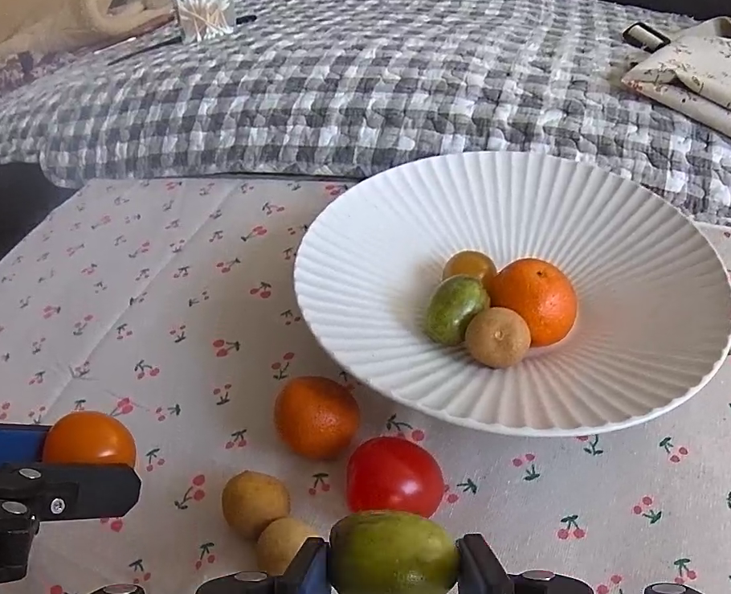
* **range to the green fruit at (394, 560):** 12.1 cm
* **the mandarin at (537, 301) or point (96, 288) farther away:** point (96, 288)
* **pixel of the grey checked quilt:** (356, 76)
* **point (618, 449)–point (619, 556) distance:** 5.3 cm
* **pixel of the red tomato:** (396, 476)
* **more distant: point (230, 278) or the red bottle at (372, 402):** red bottle not found
